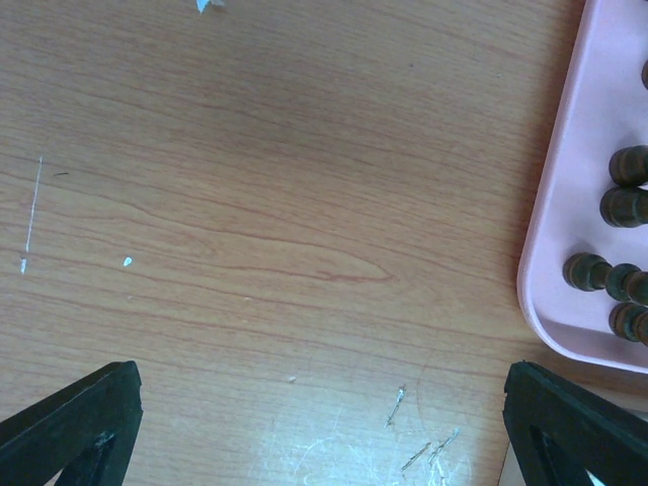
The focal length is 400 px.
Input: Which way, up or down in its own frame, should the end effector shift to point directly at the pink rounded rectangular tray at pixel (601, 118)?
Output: up
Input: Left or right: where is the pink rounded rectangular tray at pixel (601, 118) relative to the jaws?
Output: right
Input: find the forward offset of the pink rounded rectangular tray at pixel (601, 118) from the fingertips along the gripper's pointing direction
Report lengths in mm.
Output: about 102 mm
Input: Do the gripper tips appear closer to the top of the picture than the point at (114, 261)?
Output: no
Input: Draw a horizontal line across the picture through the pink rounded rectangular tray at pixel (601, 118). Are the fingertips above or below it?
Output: below
